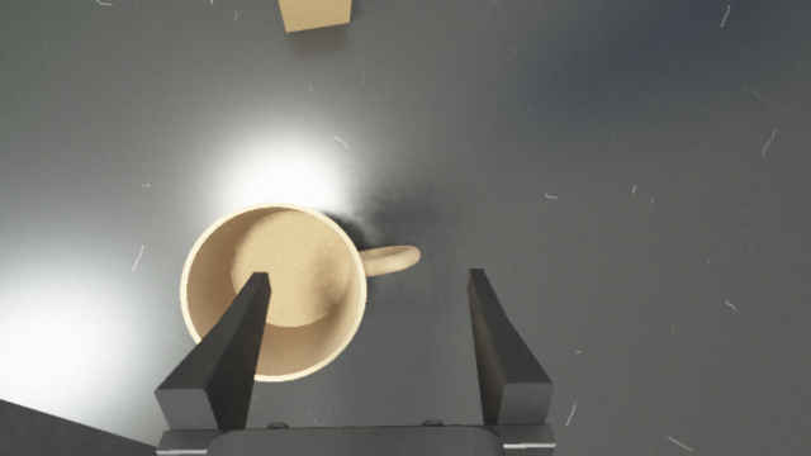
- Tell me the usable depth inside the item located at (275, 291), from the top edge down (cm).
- 10.9 centimetres
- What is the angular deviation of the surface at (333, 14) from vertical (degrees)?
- 0 degrees
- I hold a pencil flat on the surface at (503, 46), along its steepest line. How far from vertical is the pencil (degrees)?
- 90 degrees
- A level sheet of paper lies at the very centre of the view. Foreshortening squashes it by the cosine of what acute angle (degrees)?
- 9 degrees
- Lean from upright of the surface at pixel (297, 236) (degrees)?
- 90 degrees
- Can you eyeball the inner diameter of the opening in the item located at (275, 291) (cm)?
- 9.3 centimetres
